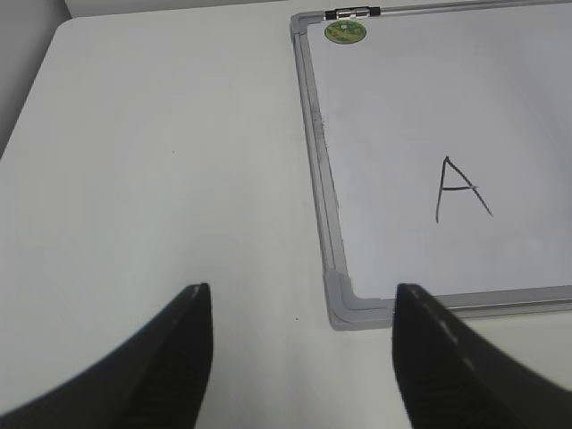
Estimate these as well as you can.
Estimate the camera's range to the spot at pixel <323, 236>. (Unit: mm) Leave out the unit. 391
Tell me the distance from the viewpoint to the spot at pixel <54, 352>. (Unit: mm) Leave out the unit. 342
What distance separates the spot at pixel <280, 176> from the camera? (Unit: mm) Leave out the unit. 444
Depth reading at the spot at pixel <138, 65>? (Unit: mm) Leave out the unit. 567
How far from the camera would you say the spot at pixel <41, 14> is? (Unit: mm) Leave out the unit. 629
Please determine whether the spot at pixel <433, 105> is closer to the camera than the spot at pixel <569, 30>. Yes
distance the spot at pixel <323, 236> and the spot at pixel <433, 105>
(Unit: mm) Leave out the unit. 214
